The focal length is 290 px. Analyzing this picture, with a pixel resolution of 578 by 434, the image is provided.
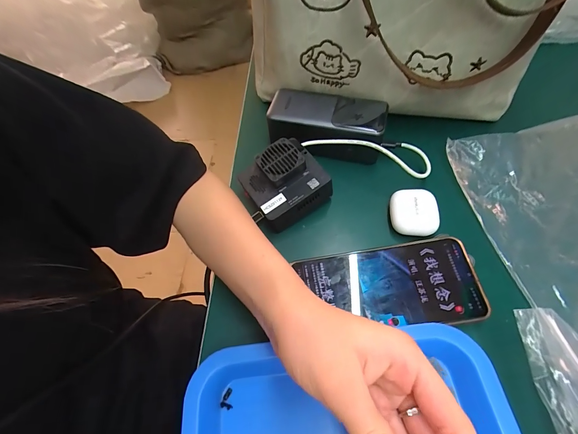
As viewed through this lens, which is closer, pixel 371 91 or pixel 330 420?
pixel 330 420

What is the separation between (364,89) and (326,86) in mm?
43

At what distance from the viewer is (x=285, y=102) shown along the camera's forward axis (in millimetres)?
337

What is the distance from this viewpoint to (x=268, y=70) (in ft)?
1.168

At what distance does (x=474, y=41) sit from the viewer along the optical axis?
0.916ft

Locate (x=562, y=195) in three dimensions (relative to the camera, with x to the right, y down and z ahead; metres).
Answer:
(0.285, -0.022, 0.307)

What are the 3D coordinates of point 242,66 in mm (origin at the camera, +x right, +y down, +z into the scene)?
(-246, -790, 1545)

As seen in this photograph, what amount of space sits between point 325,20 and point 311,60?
39 mm

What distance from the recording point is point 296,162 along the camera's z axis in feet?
0.946

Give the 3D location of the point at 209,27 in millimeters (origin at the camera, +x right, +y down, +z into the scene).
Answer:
(-387, -919, 1431)

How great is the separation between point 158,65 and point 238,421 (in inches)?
71.24

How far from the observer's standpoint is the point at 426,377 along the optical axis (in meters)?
0.149

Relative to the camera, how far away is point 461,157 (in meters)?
0.330

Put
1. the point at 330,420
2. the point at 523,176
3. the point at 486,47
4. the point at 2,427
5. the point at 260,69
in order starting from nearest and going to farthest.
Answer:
the point at 2,427, the point at 330,420, the point at 486,47, the point at 523,176, the point at 260,69

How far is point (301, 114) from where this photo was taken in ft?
1.078

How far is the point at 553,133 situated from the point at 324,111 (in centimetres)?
26.4

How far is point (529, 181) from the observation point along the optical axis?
316 millimetres

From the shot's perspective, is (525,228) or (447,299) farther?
(525,228)

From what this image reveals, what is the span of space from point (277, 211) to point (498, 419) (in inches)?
8.92

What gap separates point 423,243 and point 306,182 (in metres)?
0.126

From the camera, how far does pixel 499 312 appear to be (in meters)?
0.255

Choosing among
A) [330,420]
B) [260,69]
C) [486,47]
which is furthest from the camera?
[260,69]

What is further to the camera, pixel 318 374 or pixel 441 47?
pixel 441 47
